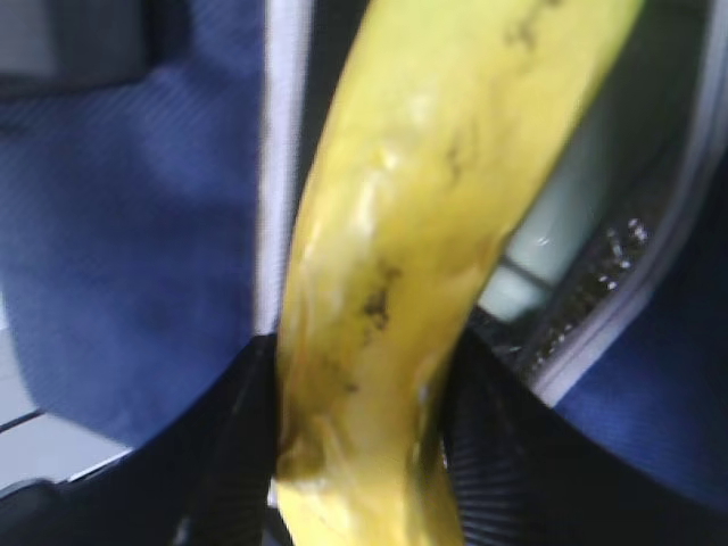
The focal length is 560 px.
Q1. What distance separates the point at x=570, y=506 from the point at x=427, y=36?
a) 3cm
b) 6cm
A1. b

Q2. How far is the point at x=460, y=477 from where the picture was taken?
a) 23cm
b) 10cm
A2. b

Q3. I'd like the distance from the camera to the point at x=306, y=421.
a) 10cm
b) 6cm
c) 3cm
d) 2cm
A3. a

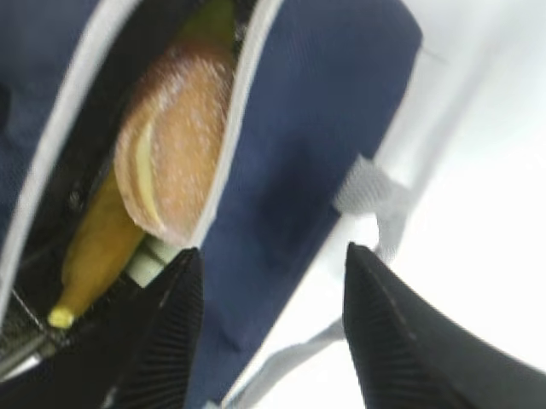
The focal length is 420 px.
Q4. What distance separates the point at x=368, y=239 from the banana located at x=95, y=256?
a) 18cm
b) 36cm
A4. a

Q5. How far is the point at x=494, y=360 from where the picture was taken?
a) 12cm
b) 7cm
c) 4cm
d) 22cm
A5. b

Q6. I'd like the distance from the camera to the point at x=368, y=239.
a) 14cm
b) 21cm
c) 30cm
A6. c

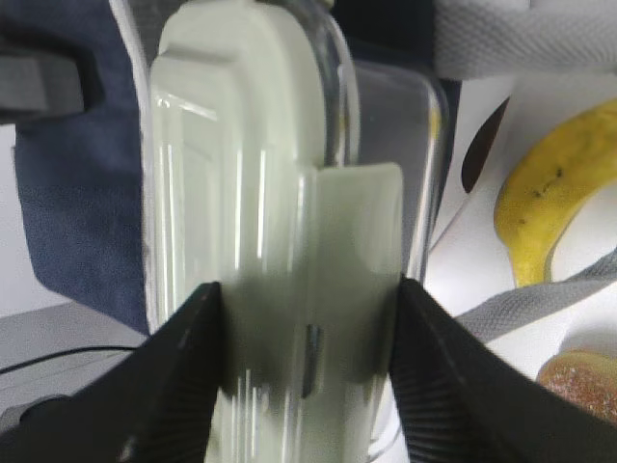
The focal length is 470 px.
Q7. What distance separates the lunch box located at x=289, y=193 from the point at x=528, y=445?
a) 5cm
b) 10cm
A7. a

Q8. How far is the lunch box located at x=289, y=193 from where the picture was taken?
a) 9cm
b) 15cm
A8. a

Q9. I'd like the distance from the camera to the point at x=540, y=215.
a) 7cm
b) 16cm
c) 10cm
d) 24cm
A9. d

